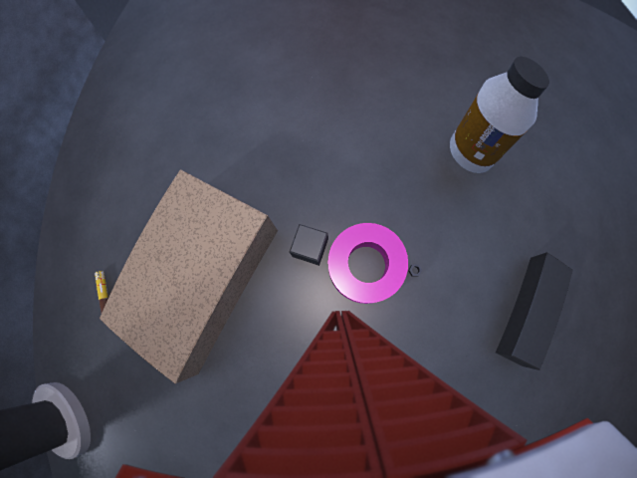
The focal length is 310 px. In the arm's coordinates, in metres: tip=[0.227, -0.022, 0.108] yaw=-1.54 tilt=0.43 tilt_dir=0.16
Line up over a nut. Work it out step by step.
Nut: pixel (419, 270)
Spot straight below the gripper: (336, 314)
Error right in the image ~ 0.070 m
Error up in the image ~ 0.032 m
Image right, in the arm's axes = (cos(yaw), sin(yaw)) = (cos(-1.54), sin(-1.54)) = (0.031, -1.000)
Image up, in the arm's axes = (-sin(yaw), cos(yaw)) = (1.000, 0.031)
Move = error right * image right + error up * image up = 0.070 * (0.031, -1.000) + 0.032 * (1.000, 0.031) = (0.034, -0.069) m
Goal = tip + move = (0.227, -0.022) + (0.034, -0.069) = (0.261, -0.091) m
Length of the move = sqrt(0.034**2 + (-0.069)**2) = 0.077 m
Lined up before moving (within 0.02 m)? 0.077 >= 0.02, so no
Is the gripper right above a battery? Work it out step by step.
Battery: pixel (102, 289)
Spot straight below the gripper: (336, 314)
Error right in the image ~ -0.225 m
Error up in the image ~ 0.021 m
Image right, in the arm's axes = (cos(yaw), sin(yaw)) = (cos(-1.54), sin(-1.54)) = (0.031, -1.000)
Image up, in the arm's axes = (-sin(yaw), cos(yaw)) = (1.000, 0.031)
Move = error right * image right + error up * image up = -0.225 * (0.031, -1.000) + 0.021 * (1.000, 0.031) = (0.014, 0.226) m
Goal = tip + move = (0.227, -0.022) + (0.014, 0.226) = (0.241, 0.204) m
Length of the move = sqrt(0.014**2 + 0.226**2) = 0.226 m
Lined up (within 0.02 m)? 0.226 >= 0.02, so no
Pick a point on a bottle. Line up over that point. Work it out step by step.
Bottle: pixel (499, 116)
Spot straight below the gripper: (336, 314)
Error right in the image ~ 0.127 m
Error up in the image ~ 0.129 m
Image right, in the arm's axes = (cos(yaw), sin(yaw)) = (cos(-1.54), sin(-1.54)) = (0.031, -1.000)
Image up, in the arm's axes = (-sin(yaw), cos(yaw)) = (1.000, 0.031)
Move = error right * image right + error up * image up = 0.127 * (0.031, -1.000) + 0.129 * (1.000, 0.031) = (0.133, -0.123) m
Goal = tip + move = (0.227, -0.022) + (0.133, -0.123) = (0.360, -0.145) m
Length of the move = sqrt(0.133**2 + (-0.123)**2) = 0.181 m
Lined up before moving (within 0.02 m)? 0.181 >= 0.02, so no
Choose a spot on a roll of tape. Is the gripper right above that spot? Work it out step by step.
Roll of tape: pixel (378, 243)
Spot straight below the gripper: (336, 314)
Error right in the image ~ 0.035 m
Error up in the image ~ 0.053 m
Image right, in the arm's axes = (cos(yaw), sin(yaw)) = (cos(-1.54), sin(-1.54)) = (0.031, -1.000)
Image up, in the arm's axes = (-sin(yaw), cos(yaw)) = (1.000, 0.031)
Move = error right * image right + error up * image up = 0.035 * (0.031, -1.000) + 0.053 * (1.000, 0.031) = (0.054, -0.033) m
Goal = tip + move = (0.227, -0.022) + (0.054, -0.033) = (0.281, -0.055) m
Length of the move = sqrt(0.054**2 + (-0.033)**2) = 0.063 m
Lined up (within 0.02 m)? 0.063 >= 0.02, so no
